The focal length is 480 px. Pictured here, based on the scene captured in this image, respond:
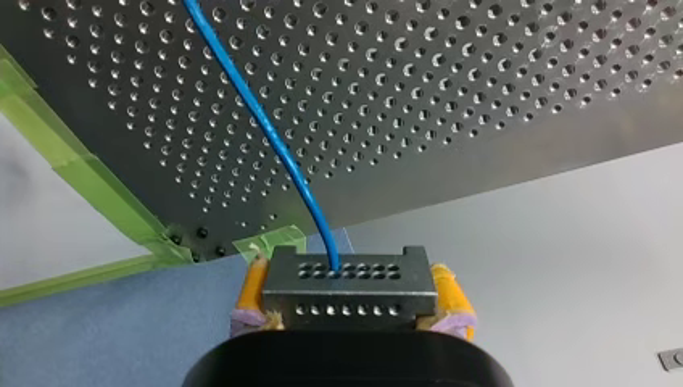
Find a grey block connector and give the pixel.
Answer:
(347, 300)

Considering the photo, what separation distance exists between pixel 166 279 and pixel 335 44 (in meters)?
0.43

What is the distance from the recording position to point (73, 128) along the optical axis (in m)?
0.37

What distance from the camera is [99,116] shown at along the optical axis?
0.36 meters

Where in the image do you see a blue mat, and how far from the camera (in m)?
[121, 323], 0.651 m

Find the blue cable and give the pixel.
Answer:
(269, 134)

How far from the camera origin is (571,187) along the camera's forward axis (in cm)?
70.3

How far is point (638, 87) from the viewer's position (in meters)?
0.34

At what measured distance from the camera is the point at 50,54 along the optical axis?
1.073 feet

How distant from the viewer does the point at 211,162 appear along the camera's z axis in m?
0.40

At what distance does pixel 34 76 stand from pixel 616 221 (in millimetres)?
706

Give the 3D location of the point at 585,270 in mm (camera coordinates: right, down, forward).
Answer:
(380, 99, 766)

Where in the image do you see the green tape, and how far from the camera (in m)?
(99, 189), 0.422 m

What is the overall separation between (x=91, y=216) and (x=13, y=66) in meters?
0.16

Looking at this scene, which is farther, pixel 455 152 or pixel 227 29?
pixel 455 152

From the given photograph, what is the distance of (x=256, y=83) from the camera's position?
13.43 inches

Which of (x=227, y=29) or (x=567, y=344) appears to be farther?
(x=567, y=344)

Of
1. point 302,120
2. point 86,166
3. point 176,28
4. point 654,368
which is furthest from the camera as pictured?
point 654,368

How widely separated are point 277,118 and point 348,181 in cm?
8.4

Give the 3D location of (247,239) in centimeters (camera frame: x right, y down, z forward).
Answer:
(-9.3, 3.1, 47.0)

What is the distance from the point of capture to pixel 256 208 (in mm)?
437
